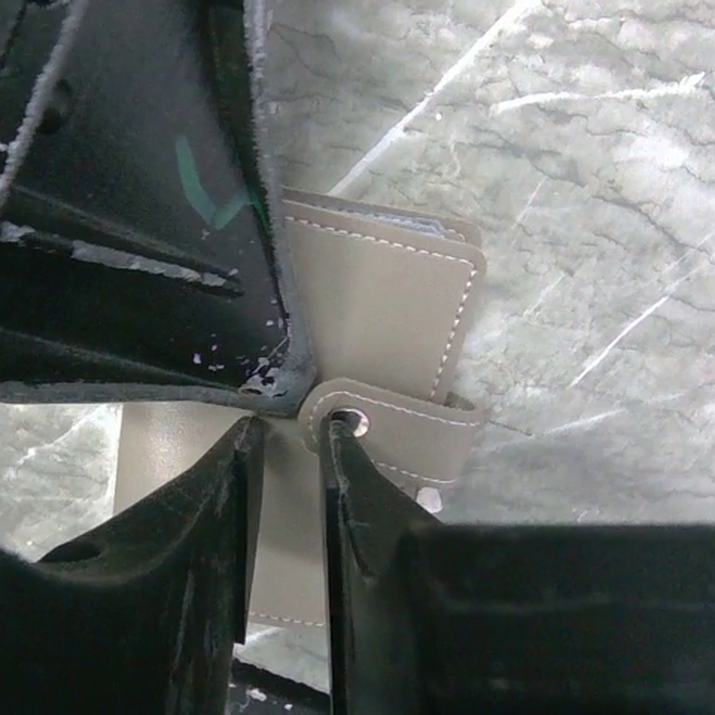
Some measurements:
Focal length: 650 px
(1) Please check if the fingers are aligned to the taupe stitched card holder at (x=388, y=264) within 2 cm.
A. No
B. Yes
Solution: A
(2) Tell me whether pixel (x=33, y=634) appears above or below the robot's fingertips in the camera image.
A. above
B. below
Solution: B
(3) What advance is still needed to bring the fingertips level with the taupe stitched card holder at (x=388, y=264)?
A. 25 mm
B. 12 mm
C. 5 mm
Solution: A
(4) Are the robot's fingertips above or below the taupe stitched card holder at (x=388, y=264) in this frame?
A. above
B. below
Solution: B
